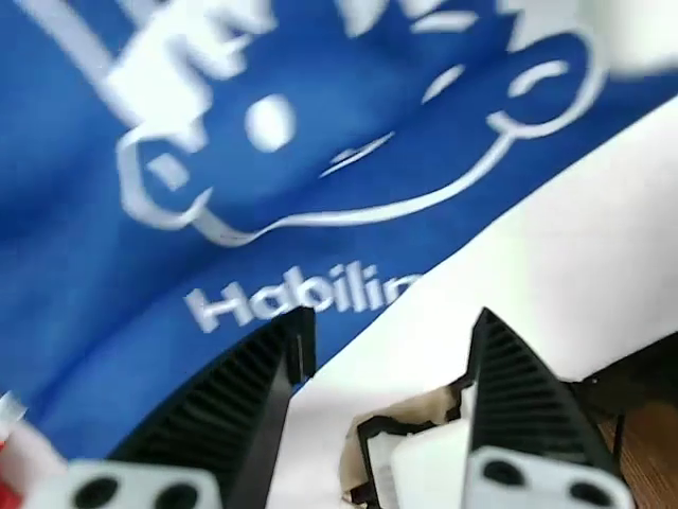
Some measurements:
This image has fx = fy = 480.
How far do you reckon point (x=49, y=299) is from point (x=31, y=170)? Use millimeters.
52 millimetres
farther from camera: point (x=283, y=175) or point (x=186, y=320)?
Point (x=186, y=320)
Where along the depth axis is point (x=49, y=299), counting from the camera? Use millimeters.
168 millimetres
